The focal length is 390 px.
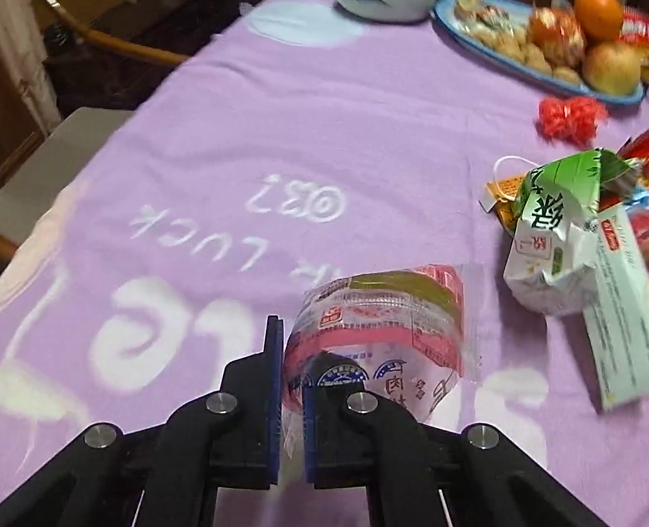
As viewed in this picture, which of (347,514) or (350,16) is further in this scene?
(350,16)

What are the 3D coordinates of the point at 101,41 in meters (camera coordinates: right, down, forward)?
(-0.487, -0.482, 0.647)

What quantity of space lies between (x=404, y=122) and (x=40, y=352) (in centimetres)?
30.2

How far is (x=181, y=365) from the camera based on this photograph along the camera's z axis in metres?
0.177

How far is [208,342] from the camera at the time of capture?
18.5 cm

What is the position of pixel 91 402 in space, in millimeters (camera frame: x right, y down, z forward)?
(-115, 73, 160)

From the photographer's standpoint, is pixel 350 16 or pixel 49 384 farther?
pixel 350 16

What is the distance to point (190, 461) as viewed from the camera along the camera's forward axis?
0.060 m

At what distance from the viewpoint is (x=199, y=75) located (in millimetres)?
321

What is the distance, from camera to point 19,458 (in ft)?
0.437

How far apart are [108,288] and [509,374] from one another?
222mm

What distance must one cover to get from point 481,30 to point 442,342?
0.439 metres

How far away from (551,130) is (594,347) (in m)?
0.202

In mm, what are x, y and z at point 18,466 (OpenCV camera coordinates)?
(-151, 109, 131)

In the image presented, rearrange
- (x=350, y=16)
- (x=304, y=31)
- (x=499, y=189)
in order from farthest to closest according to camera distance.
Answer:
(x=350, y=16) > (x=304, y=31) > (x=499, y=189)

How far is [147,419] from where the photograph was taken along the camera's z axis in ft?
0.525

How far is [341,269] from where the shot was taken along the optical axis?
8.38 inches

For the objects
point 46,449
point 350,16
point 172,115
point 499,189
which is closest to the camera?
point 46,449

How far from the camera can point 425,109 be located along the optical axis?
30.6 cm

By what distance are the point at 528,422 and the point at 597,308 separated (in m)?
0.067

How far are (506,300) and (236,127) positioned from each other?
22.6 centimetres

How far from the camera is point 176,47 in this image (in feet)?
5.001

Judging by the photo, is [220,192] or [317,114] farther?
[317,114]
